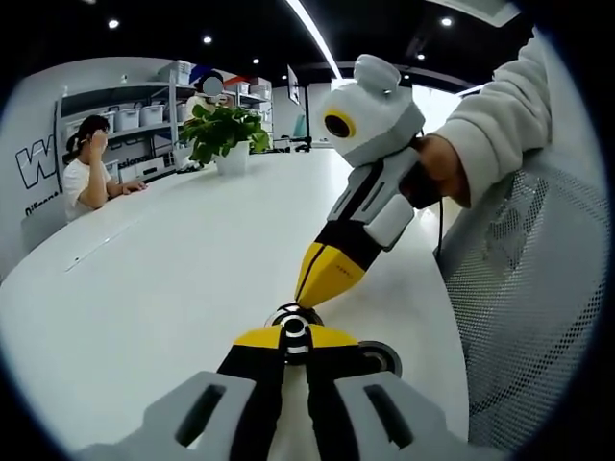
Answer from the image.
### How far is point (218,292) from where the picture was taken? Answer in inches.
Roughly 7.2 in

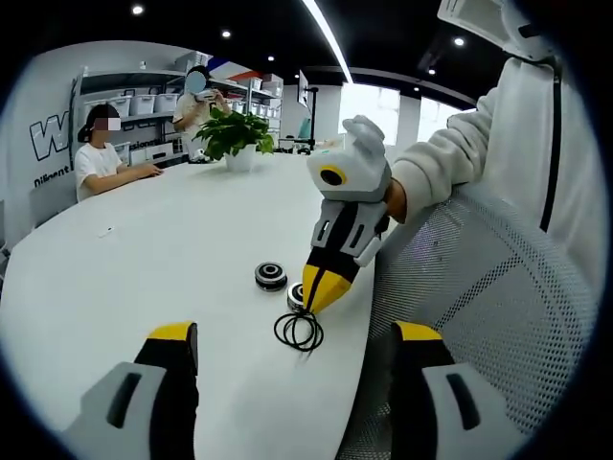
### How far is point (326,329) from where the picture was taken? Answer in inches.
Roughly 8.2 in

